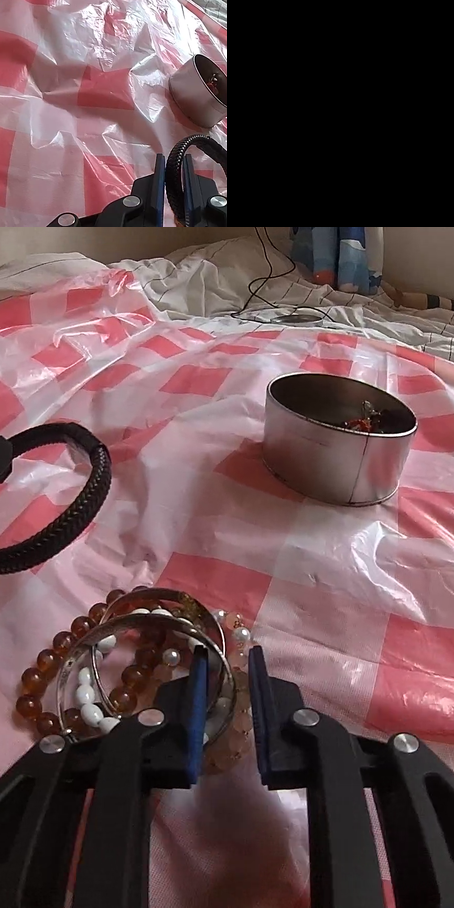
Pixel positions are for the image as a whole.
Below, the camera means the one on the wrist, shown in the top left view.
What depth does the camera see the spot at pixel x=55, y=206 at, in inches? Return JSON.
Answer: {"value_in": 5.0}
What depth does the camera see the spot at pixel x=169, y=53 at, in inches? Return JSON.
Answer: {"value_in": 12.6}
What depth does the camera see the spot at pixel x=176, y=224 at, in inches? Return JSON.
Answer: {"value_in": 6.6}
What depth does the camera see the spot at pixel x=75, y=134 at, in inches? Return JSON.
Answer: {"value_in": 7.1}
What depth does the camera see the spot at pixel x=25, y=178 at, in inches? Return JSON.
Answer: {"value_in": 5.1}
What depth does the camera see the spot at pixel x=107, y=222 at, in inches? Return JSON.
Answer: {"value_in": 2.7}
